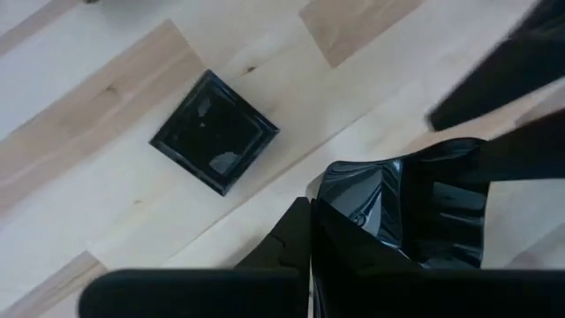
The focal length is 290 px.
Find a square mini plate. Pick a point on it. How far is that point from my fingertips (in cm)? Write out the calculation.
Where the fingertips would meet: pixel (310, 209), depth ≈ 10.9 cm
Square mini plate: pixel (214, 135), depth ≈ 20.0 cm
Ahead = object depth - fingertip depth = 20.0 - 10.9 = 9.1 cm
Right of the fingertips ≈ -5.8 cm
Down from the fingertips ≈ -3.6 cm
Distance = √(ahead² + right² + down²) = √(9.1² + (-5.8)² + (-3.6)²) = 11.4 cm
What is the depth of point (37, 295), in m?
0.211
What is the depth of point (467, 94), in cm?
9.1
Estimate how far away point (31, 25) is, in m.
0.173
